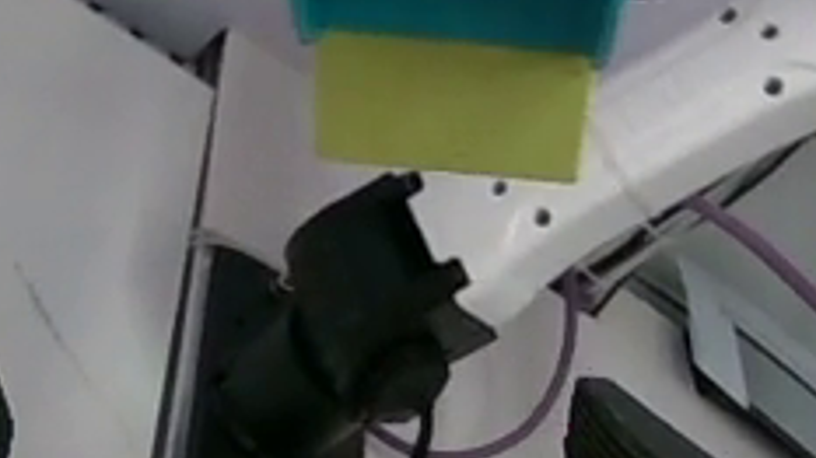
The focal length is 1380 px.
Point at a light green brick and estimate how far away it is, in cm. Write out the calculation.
Pixel: (450, 106)
Opposite edges: (315, 93), (590, 120)
Size in the image = √((590 − 315)² + (120 − 93)²) = 276 px
Physical size ≈ 3.2 cm
Depth = focal length × physical size ÷ size in the image = 1380 × 3.2 ÷ 276 = 16.0 cm
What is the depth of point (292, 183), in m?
0.82
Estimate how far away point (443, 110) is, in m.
0.16
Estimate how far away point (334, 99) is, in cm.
16.0
